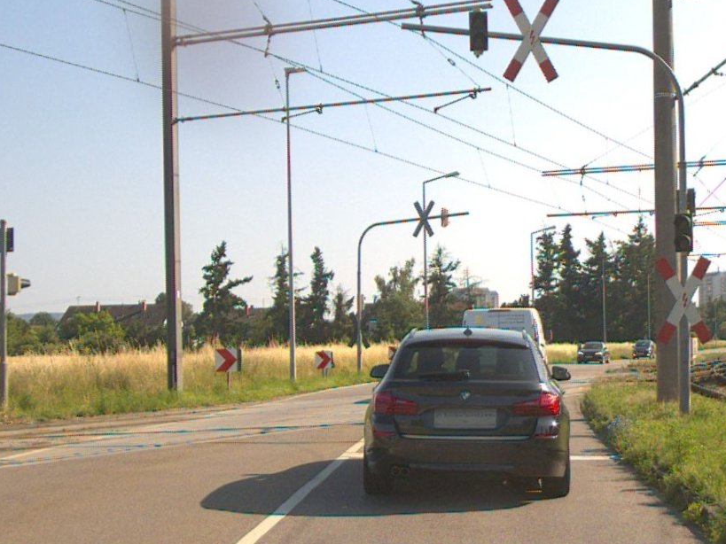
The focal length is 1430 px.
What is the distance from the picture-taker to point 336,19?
29.4m

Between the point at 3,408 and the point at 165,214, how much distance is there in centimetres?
718

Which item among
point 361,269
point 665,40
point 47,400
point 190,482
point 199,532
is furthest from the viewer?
point 361,269

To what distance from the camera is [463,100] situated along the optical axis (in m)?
28.0

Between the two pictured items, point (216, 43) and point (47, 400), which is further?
point (216, 43)

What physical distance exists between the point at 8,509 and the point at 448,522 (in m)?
3.53

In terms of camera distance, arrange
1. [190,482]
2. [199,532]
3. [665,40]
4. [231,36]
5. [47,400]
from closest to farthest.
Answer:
1. [199,532]
2. [190,482]
3. [665,40]
4. [47,400]
5. [231,36]

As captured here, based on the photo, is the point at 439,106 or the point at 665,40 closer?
the point at 665,40

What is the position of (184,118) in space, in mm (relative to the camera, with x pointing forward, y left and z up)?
(30833, 3767, 3110)

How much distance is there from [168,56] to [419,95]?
6016 mm

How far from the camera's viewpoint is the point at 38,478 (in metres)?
14.0

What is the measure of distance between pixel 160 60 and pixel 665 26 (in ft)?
38.0

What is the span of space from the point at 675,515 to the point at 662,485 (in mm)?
1888

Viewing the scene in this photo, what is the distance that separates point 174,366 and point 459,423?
19.6 meters

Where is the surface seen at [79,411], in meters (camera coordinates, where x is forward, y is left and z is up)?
(27.05, 5.26, -2.48)

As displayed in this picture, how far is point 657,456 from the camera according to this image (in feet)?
47.0

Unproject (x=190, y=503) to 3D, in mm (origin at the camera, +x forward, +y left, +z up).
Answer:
(12165, 1450, -1864)

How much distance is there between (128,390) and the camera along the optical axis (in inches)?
1228

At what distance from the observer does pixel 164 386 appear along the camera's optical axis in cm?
3199

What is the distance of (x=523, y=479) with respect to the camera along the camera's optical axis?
12422 mm

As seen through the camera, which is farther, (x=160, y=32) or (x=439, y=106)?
(x=160, y=32)

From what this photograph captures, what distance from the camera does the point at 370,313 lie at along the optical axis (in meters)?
51.5

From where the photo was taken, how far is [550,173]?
175ft
